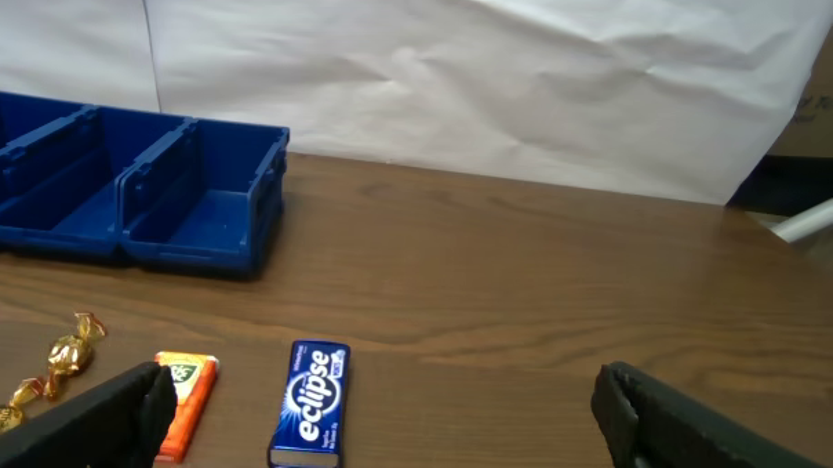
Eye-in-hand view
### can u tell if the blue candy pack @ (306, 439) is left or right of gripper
Left

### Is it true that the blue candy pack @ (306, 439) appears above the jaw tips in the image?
No

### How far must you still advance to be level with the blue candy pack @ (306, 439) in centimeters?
8 centimetres

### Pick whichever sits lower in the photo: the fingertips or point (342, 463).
Point (342, 463)

